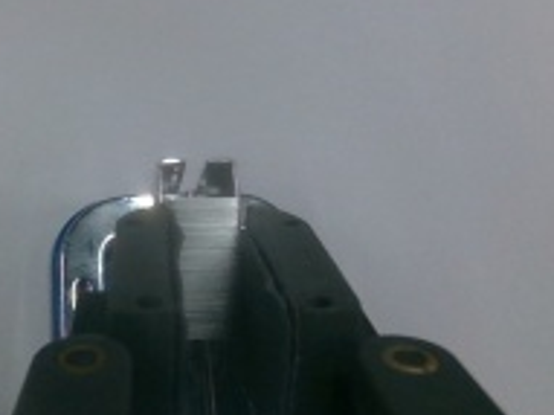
Can you tell how far the surface at (451, 56) is from the camera? No need to be exact.
Answer:
Approximately 19cm.
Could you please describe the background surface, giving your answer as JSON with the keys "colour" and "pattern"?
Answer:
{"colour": "grey", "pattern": "plain"}
Quick one: the surface at (27, 44) nearer the lens than the spot at (204, 253)?
Answer:
No.
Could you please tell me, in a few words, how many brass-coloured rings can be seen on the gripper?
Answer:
Two brass-coloured rings
What depth would a depth sensor at the camera report for the surface at (410, 76)? No need to be exact.
Answer:
Approximately 19cm.
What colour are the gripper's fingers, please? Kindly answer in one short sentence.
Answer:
The gripper's fingers are black.
Determine whether the surface at (111, 187) or the surface at (294, 294) is closer to the camera.
Answer:
The surface at (294, 294).
